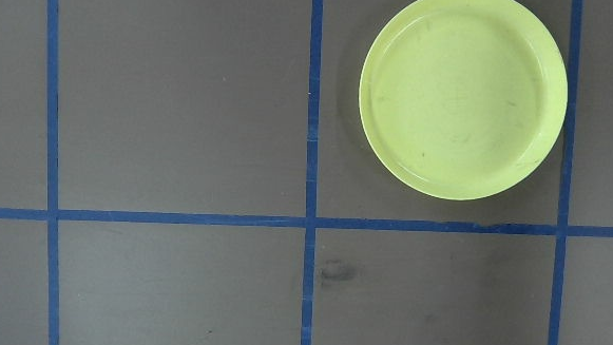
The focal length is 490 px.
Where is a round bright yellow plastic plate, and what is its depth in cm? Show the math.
Location: (464, 78)
Edge pixels: (359, 93), (566, 93)
Span in the image = 566 − 359 = 207 px
Physical span ≈ 18.3 cm
Distance = focal length × physical span / span in the image = 490 × 18.3 / 207 = 43.3 cm
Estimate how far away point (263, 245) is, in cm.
46.2
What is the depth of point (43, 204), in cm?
46.0
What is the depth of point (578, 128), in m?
0.450
